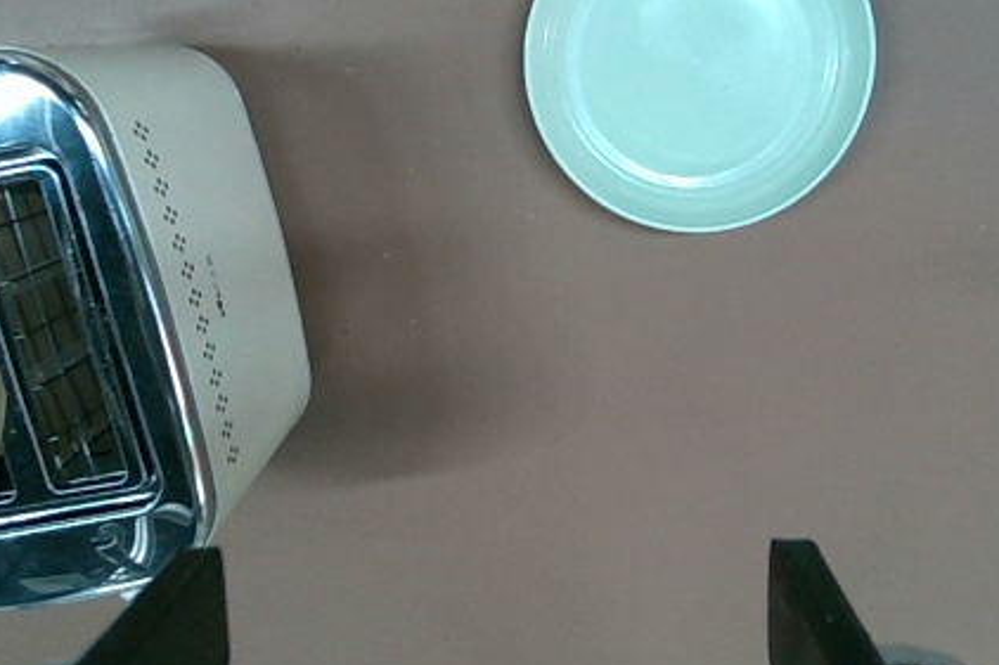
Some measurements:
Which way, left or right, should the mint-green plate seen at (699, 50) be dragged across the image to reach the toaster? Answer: left
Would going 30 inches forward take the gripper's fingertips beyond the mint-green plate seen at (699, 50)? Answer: Yes.
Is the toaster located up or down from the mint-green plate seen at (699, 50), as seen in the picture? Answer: down
